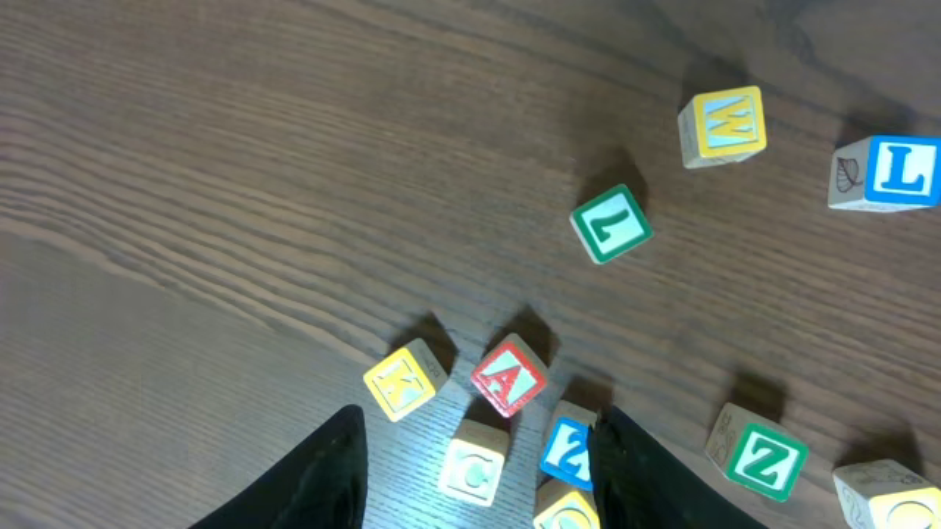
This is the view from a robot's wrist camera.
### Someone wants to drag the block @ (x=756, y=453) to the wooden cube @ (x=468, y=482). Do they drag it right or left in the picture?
left

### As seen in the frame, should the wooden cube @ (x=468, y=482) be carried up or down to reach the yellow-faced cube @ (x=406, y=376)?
up

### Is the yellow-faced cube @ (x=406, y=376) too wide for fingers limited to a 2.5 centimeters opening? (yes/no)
Yes.

